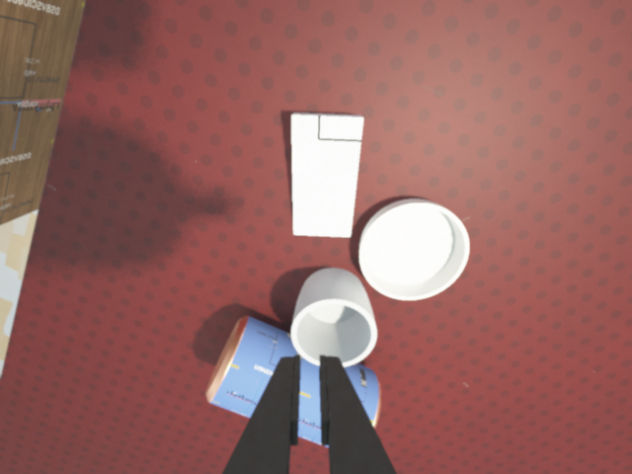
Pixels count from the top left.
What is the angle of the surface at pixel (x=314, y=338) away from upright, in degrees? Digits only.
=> 3
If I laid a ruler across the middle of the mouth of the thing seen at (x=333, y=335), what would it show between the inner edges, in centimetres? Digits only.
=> 5.1
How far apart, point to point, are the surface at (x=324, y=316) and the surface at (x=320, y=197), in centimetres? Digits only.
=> 10.1
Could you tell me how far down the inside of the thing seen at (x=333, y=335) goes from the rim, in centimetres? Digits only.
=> 4.2
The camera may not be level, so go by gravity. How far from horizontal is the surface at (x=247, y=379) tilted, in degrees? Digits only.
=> 29
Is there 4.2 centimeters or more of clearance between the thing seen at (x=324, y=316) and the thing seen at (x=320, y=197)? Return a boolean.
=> false
